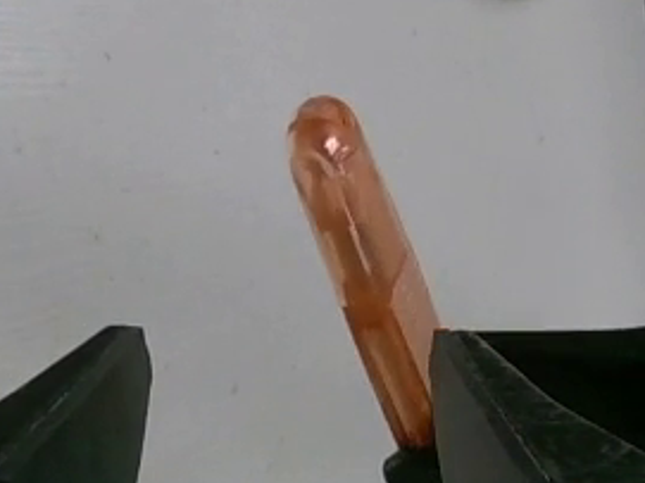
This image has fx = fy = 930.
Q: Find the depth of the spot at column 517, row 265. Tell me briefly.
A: In this image, the depth of the spot at column 517, row 265 is roughly 51.5 centimeters.
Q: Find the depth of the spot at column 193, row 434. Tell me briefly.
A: In this image, the depth of the spot at column 193, row 434 is roughly 34.3 centimeters.
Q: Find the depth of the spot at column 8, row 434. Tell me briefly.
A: In this image, the depth of the spot at column 8, row 434 is roughly 9.8 centimeters.
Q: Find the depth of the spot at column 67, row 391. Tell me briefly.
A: In this image, the depth of the spot at column 67, row 391 is roughly 11.2 centimeters.
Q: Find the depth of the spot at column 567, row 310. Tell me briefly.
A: In this image, the depth of the spot at column 567, row 310 is roughly 55.3 centimeters.
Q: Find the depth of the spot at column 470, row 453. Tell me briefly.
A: In this image, the depth of the spot at column 470, row 453 is roughly 11.3 centimeters.
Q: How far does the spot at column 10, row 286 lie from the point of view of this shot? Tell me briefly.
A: The estimated depth of the spot at column 10, row 286 from the camera is 29.3 centimeters.
